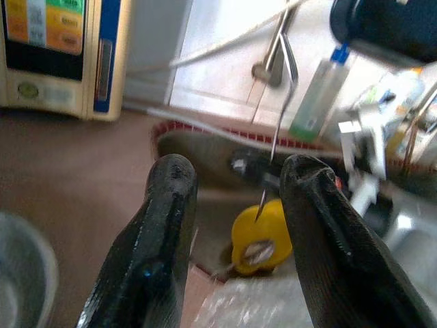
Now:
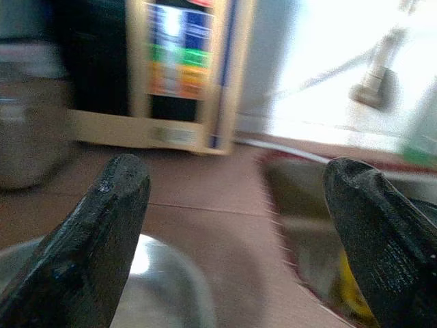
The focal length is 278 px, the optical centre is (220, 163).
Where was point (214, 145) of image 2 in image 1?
[99, 109]
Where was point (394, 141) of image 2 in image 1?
[284, 119]
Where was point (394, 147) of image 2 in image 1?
[284, 124]
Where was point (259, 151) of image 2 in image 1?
[155, 119]
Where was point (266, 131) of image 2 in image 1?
[165, 100]
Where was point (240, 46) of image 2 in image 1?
out of view
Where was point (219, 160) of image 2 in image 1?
[108, 126]
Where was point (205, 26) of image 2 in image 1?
out of view
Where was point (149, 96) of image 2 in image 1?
[7, 40]
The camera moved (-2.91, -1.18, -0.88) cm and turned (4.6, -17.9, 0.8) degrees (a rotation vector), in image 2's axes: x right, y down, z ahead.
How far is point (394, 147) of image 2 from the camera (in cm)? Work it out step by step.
Match in image 1: (284, 124)
Lens distortion: small
With the camera's turn undone = (284, 124) rotated by (-4.6, 17.9, -0.8) degrees = (385, 141)
Disparity in x = 385 - 394 = -9 px, too small to triangulate
Depth by eye ≈ 58.6 cm
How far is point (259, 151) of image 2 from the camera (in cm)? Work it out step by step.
Match in image 1: (155, 119)
Lens distortion: small
With the camera's turn undone = (155, 119) rotated by (-4.6, 17.9, -0.8) degrees = (243, 143)
Disparity in x = 243 - 259 = -16 px
Pixels from centre = 243 - 220 = 23 px
Depth = (focal length · move right - pixels from centre · move ahead) / disparity = (278 · (-2.91) - 23 · (-0.88)) / (-16) = (-808.98 - (-20.24)) / (-16) = -788.74 / (-16) = 49.3 cm
